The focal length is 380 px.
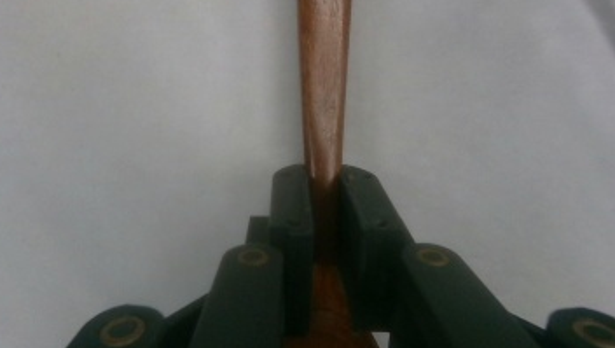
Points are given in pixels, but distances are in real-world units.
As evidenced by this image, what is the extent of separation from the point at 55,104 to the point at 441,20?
124 millimetres

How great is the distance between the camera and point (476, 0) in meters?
0.12

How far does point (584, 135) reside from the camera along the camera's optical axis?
5.04 inches

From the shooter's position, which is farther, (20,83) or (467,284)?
(20,83)

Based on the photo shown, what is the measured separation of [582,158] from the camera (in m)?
0.13

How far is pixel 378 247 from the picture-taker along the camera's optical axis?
0.07m

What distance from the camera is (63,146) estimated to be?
0.11m

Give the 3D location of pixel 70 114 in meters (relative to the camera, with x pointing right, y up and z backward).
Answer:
(-0.073, 0.018, -0.113)

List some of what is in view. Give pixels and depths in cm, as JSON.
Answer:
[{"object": "wooden spoon", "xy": [324, 56], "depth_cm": 8.9}]

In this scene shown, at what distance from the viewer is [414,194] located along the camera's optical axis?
0.12 metres

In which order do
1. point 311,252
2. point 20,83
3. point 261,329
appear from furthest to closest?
1. point 20,83
2. point 311,252
3. point 261,329

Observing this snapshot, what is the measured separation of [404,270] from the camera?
7.0cm

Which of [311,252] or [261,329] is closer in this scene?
[261,329]

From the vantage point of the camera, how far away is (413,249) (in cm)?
7.4

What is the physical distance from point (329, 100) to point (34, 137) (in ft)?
0.30

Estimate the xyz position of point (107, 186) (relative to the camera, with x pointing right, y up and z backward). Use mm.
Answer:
(-63, -4, -115)

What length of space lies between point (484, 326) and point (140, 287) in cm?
10.1
